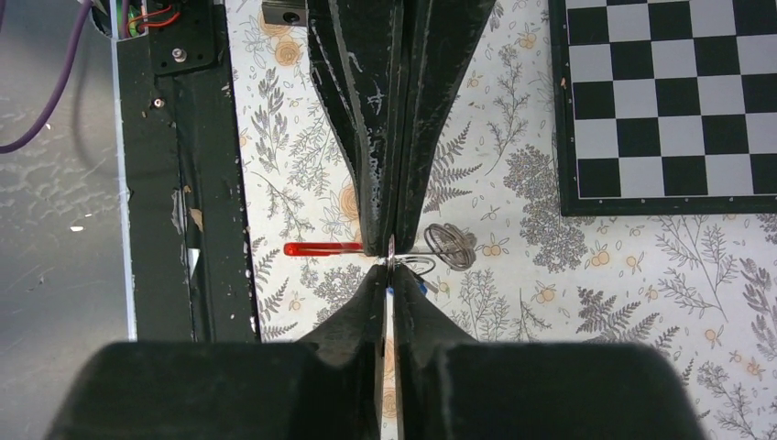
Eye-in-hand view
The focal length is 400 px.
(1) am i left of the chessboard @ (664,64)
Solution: yes
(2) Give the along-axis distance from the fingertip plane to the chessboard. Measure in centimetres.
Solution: 25.2
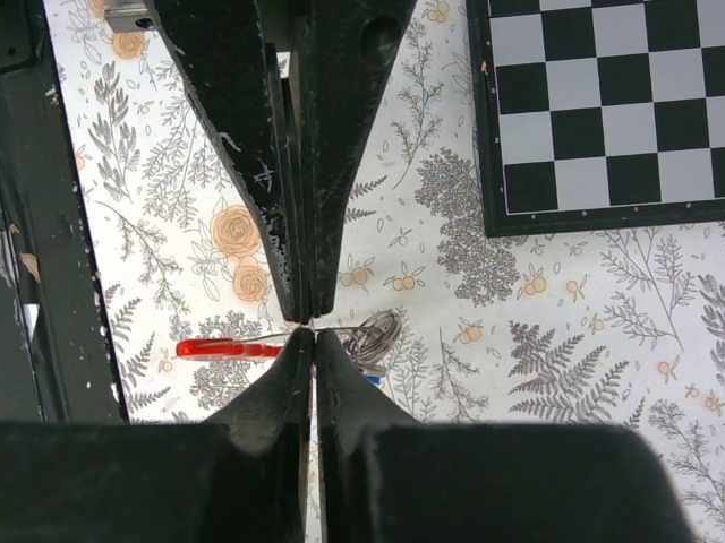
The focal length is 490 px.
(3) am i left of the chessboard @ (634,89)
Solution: yes
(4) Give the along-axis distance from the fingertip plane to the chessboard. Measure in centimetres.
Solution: 23.8
